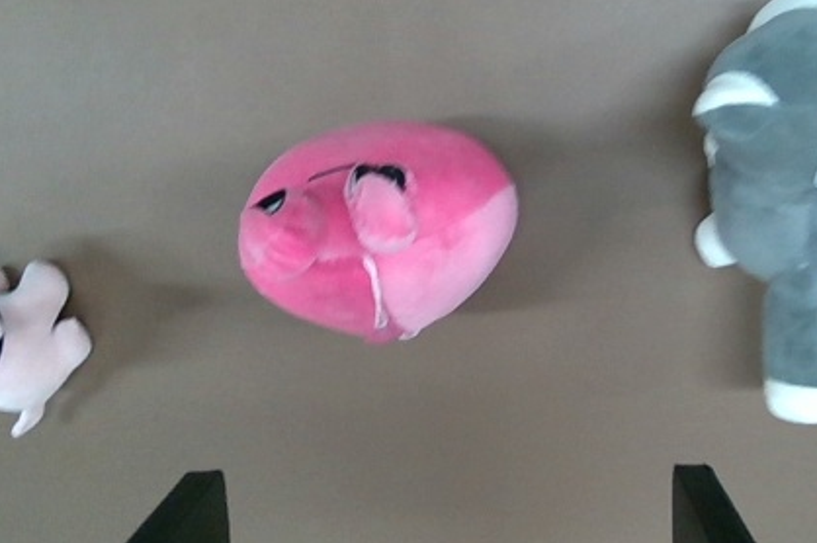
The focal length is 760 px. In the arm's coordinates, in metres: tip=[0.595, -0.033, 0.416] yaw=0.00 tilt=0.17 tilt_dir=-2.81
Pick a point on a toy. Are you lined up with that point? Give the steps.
Toy: at (376, 223)
Spot straight below the gripper: (572, 189)
Gap right in the image ≈ -0.093 m
Gap up in the image ≈ 0.009 m (measured parallel to the ground, though from here the point appears below the landing spot)
Image right, in the arm's axes = (cos(yaw), sin(yaw)) = (cos(0.00), sin(0.00)) = (1.000, 0.000)
Image up, in the arm's axes = (-sin(yaw), cos(yaw)) = (0.000, 1.000)
Move = gap right · image right + gap up · image up = -0.093 · (1.000, 0.000) + 0.009 · (0.000, 1.000) = (-0.093, 0.009) m
Goal = tip + move = (0.595, -0.033) + (-0.093, 0.009) = (0.502, -0.024) m
Distance to move = √((-0.093)² + 0.009²) = 0.093 m
Lined up (within 0.02 m)? 0.093 ≥ 0.02, so no
